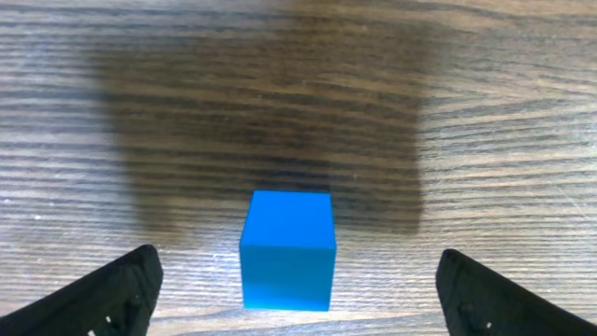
Give the straight-line distance between the blue cube located at (288, 250) and the tool tip. Report lengths in centimeters.
Answer:
2.3 centimetres
